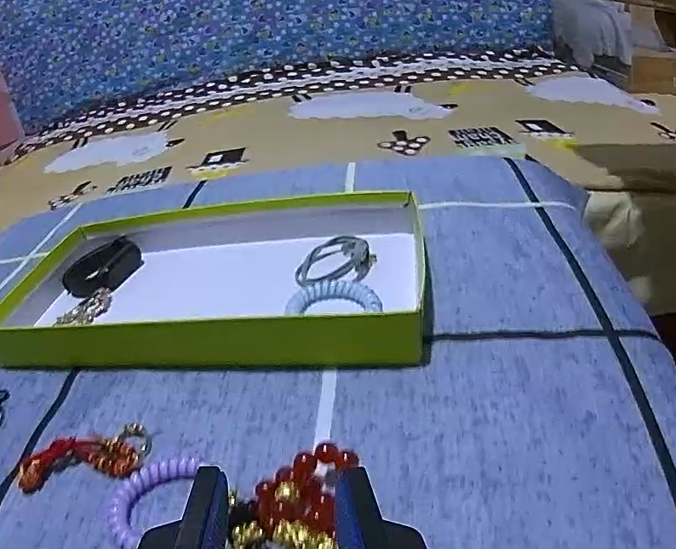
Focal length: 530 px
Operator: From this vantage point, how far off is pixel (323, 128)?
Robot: Roughly 93.4 cm from the viewpoint.
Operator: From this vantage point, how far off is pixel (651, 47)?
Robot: Roughly 102.3 cm from the viewpoint.
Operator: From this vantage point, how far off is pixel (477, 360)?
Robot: Roughly 25.8 cm from the viewpoint.
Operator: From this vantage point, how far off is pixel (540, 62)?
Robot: Roughly 133.3 cm from the viewpoint.
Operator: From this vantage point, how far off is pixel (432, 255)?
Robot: Roughly 35.2 cm from the viewpoint.
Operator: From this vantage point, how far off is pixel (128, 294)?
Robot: Roughly 35.8 cm from the viewpoint.
